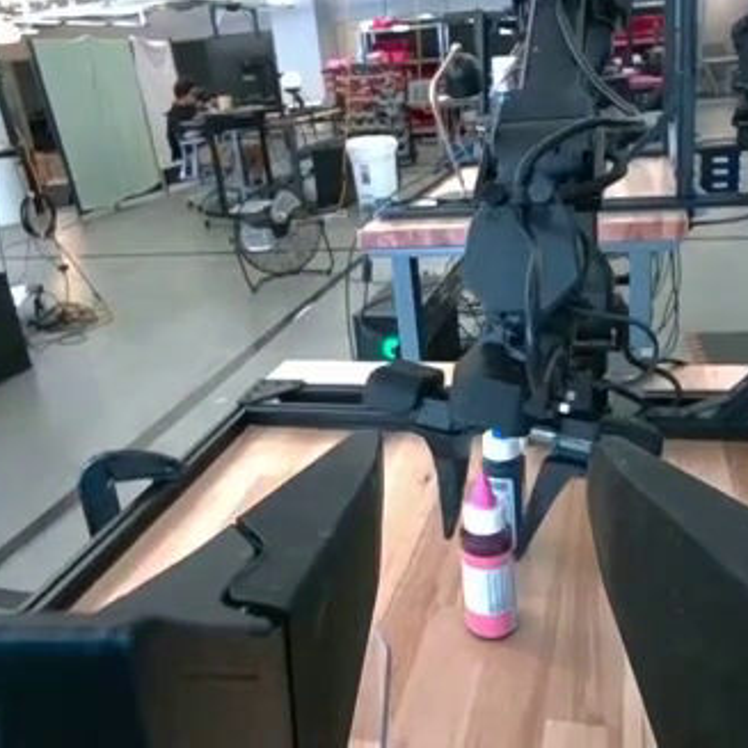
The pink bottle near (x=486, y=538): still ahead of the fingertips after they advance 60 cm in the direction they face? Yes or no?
no

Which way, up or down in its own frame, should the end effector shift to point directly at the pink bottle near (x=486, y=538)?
down

